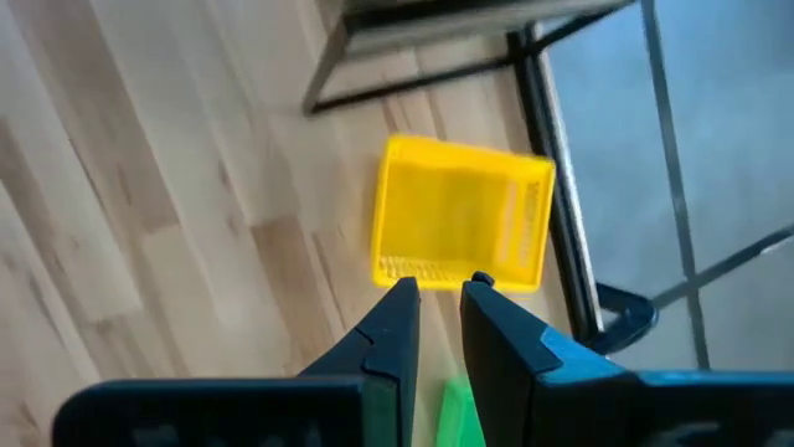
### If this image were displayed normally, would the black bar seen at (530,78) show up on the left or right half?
right

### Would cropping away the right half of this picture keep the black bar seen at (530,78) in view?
no

